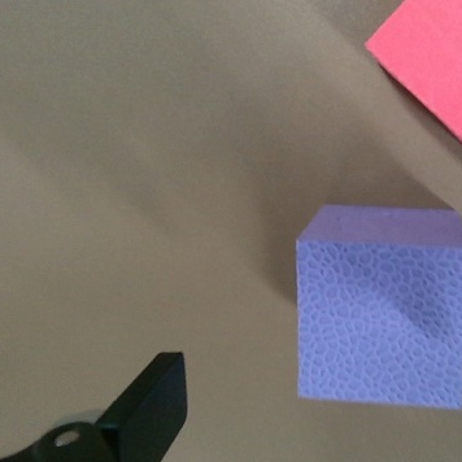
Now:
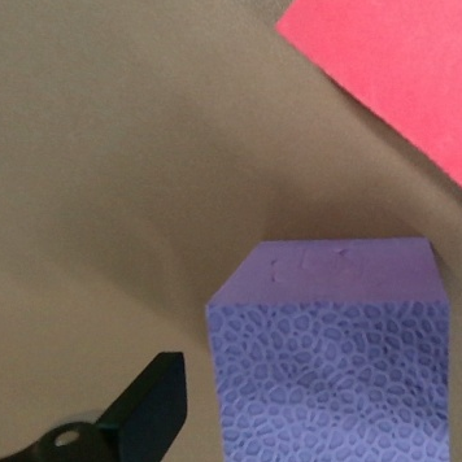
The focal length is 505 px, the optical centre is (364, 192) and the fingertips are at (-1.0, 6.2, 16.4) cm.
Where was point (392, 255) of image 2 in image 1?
[430, 220]
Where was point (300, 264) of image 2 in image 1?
[359, 220]
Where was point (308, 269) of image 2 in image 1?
[366, 224]
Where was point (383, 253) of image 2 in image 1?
[423, 219]
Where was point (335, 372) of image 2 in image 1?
[386, 296]
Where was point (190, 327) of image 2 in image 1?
[262, 269]
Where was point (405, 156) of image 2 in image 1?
[444, 144]
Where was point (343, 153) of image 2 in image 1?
[395, 139]
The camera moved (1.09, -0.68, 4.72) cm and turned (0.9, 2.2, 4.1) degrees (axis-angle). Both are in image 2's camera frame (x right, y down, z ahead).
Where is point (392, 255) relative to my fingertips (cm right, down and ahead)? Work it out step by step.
Match in image 1: (430, 220)
Lens distortion: small
Corrected for the turn = (430, 220) rotated by (-0.9, -2.2, -4.1) degrees = (413, 224)
Shift in y = 224 - 255 = -31 px
Pixels from centre = 224 - 192 = 32 px
Depth = (focal length * move down - pixels from centre * move ahead) / shift = (505 * (-0.68) - 32 * 4.72) / (-31) = (-343.4 - 151.04) / (-31) = -494.44 / (-31) = 15.9 cm
Right of the camera = (x - centre x) * depth / focal length = (392 - 364) * 15.9 / 505 = 0.9 cm
Down from the camera = (y - centre y) * depth / focal length = (255 - 192) * 15.9 / 505 = 2.0 cm
Offset = (right, down, depth) - fingertips = (0.9, 2.0, 15.9) - (-1.0, 6.2, 16.4) = (1.9, -4.2, -0.5) cm
Between the fingers? no
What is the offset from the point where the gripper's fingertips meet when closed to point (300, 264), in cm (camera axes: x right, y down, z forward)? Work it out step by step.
Match in image 1: (359, 220)
Lens distortion: small
Corrected for the turn = (359, 220) rotated by (-0.9, -2.2, -4.1) degrees = (342, 229)
Shift in x = 342 - 300 = 42 px
Pixels from centre = 342 - 364 = -22 px
Depth = (focal length * move right - pixels from centre * move ahead) / shift = (505 * 1.09 - (-22) * 4.72) / 42 = (550.45 - (-103.84)) / 42 = 654.29 / 42 = 15.6 cm
Right of the camera = (x - centre x) * depth / focal length = (300 - 364) * 15.6 / 505 = -2.0 cm
Down from the camera = (y - centre y) * depth / focal length = (264 - 192) * 15.6 / 505 = 2.2 cm
Offset = (right, down, depth) - fingertips = (-2.0, 2.2, 15.6) - (-1.0, 6.2, 16.4) = (-1.0, -4.0, -0.8) cm
Between the fingers? no
